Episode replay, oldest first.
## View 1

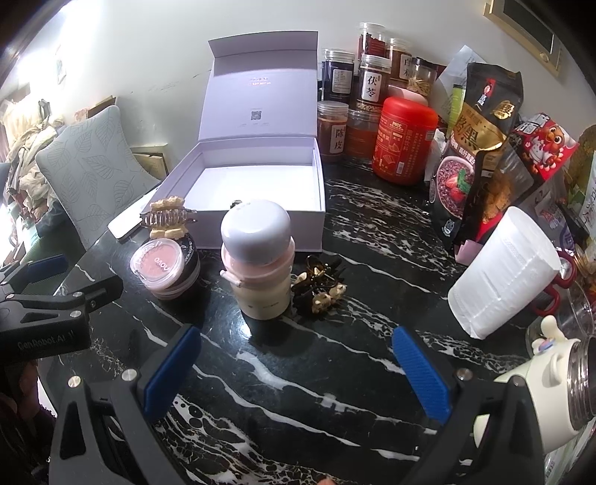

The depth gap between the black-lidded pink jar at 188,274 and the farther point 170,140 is 57.1 cm.
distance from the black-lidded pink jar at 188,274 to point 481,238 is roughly 33.1 cm
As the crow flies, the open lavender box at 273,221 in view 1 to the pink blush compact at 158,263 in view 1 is 11.2 cm.
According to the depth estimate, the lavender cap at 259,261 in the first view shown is 15.4 cm from the camera.
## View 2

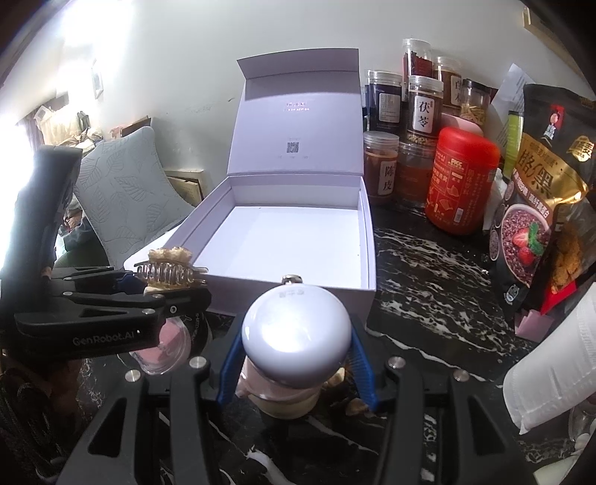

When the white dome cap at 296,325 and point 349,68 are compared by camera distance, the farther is point 349,68.
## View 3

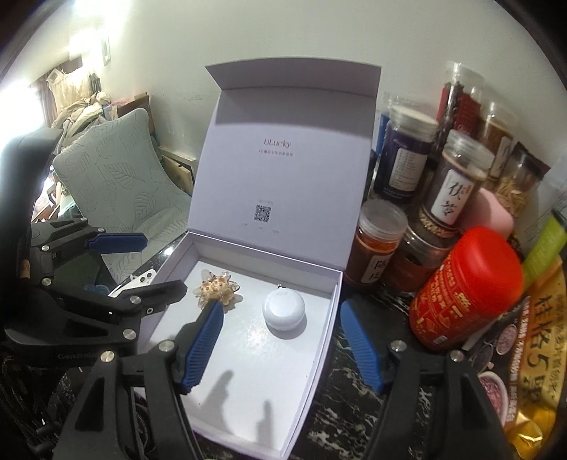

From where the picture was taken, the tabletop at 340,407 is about 19.1 cm away.
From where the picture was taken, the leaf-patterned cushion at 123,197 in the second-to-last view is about 66.6 cm away.
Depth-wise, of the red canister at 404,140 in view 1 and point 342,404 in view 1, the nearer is point 342,404 in view 1.
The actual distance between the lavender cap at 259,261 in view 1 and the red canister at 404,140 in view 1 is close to 31.9 cm.
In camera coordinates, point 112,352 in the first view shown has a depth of 17.3 cm.
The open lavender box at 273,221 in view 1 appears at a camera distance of 15.0 cm.
